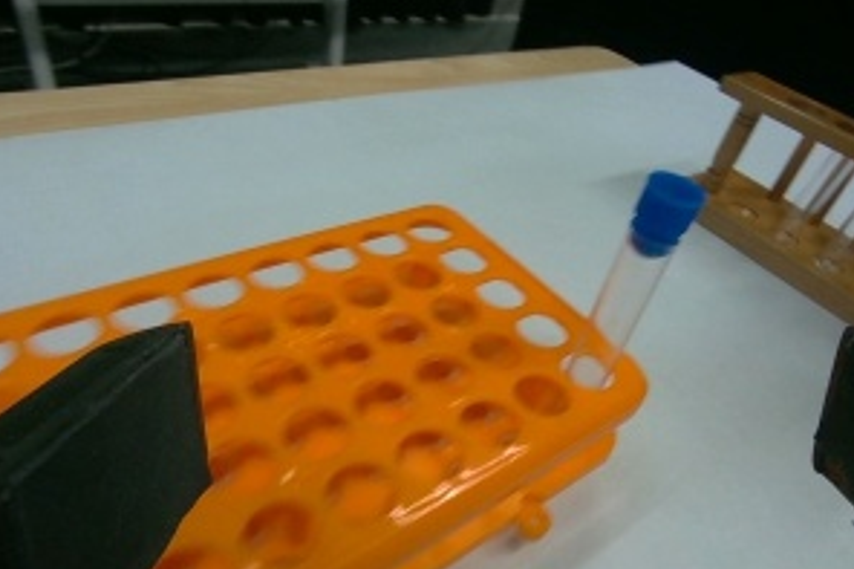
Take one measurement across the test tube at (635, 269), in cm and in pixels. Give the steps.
Actual size ≈ 7.2 cm
Edge pixels: (579, 383), (682, 176)
Apparent size = sqrt((682 - 579)^2 + (383 - 176)^2) = 231 px
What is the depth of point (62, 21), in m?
1.774
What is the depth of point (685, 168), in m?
0.463
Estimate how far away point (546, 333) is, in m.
0.228
